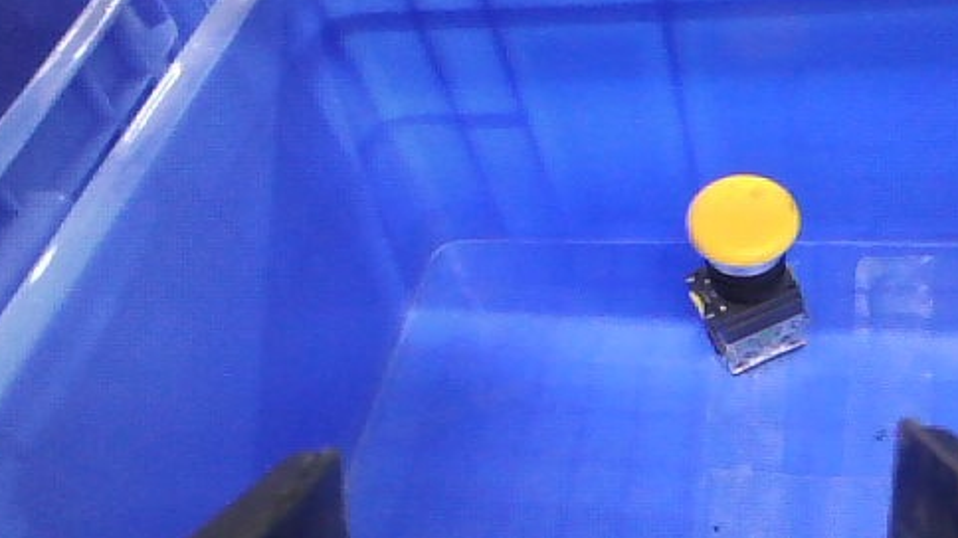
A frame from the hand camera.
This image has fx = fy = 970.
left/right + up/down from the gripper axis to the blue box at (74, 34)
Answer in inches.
left by 6.7 in, up by 0.9 in
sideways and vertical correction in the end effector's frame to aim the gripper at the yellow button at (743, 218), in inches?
right by 1.8 in, down by 1.2 in
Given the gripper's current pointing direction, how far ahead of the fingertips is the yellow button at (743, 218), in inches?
7.8 in
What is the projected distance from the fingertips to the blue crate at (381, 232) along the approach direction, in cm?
27.1 cm
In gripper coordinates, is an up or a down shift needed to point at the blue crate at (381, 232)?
down
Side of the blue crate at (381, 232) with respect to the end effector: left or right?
left
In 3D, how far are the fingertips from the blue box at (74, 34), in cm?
28.3 cm
